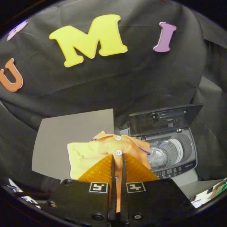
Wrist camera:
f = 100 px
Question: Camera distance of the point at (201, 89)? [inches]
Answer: roughly 21.8 in

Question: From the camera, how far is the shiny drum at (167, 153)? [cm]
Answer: roughly 56.7 cm

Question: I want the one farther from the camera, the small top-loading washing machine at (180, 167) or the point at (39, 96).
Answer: the point at (39, 96)

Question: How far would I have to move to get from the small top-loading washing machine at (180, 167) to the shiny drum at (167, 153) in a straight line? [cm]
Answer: roughly 17.5 cm

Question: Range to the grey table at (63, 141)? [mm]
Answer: roughly 328 mm

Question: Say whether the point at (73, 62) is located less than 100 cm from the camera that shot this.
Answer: yep

